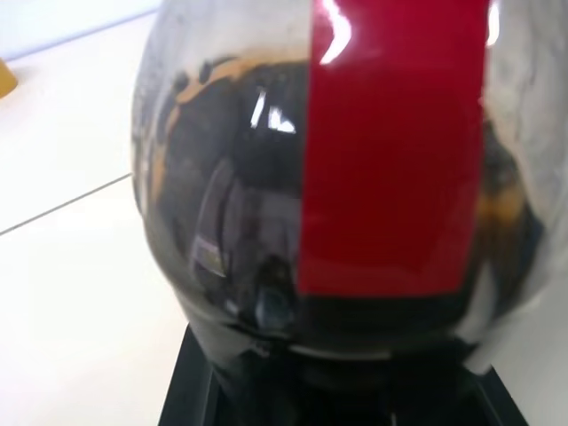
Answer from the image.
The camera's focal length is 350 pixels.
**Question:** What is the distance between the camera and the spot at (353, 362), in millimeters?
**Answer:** 69

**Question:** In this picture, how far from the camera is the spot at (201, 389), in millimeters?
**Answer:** 68

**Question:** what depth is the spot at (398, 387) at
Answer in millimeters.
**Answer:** 71

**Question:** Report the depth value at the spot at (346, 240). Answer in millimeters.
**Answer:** 105

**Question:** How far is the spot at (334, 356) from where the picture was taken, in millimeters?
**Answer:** 68

